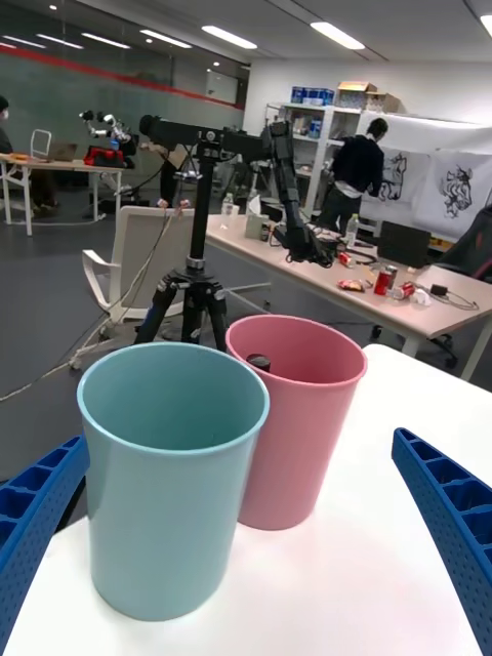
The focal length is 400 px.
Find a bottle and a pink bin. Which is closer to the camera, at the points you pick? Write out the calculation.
Bottle: pixel (353, 227), depth ≈ 246.8 cm
Pink bin: pixel (276, 477), depth ≈ 45.1 cm
Comparison: 45.1 < 246.8
Closer: pink bin
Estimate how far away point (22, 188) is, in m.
4.708
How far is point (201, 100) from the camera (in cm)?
748.9
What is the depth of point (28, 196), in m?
4.028
